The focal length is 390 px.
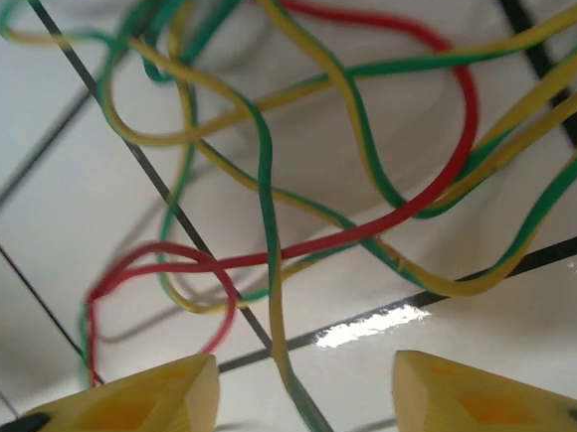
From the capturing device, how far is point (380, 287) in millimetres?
105

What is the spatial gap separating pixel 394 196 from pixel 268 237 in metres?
0.04

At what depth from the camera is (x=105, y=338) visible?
16.5 cm

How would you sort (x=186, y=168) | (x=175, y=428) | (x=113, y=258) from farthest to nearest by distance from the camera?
(x=113, y=258) > (x=186, y=168) > (x=175, y=428)

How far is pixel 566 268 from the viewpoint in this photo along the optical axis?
8.5cm

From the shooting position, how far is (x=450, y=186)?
85mm

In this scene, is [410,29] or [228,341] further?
[228,341]

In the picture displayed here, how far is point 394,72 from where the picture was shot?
84 millimetres

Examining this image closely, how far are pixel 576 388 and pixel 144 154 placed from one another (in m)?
0.13

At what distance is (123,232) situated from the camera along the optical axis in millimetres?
138

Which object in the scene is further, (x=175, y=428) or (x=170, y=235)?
(x=170, y=235)

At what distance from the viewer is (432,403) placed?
0.07 metres

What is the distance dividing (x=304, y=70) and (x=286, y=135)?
16 mm

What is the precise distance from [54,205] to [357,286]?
11.6cm

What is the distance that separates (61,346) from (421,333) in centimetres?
16.4

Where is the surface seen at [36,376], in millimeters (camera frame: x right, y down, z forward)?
(-132, 84, 203)

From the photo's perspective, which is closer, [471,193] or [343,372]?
[471,193]

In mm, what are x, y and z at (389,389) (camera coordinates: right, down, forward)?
(31, 53, 116)

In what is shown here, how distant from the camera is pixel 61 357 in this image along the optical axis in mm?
186

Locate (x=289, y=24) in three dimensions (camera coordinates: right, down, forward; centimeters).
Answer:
(0.0, -4.3, 8.9)

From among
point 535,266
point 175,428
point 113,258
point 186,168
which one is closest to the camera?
point 175,428

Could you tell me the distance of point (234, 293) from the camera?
0.13 meters

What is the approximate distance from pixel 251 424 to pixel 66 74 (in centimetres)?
13.7
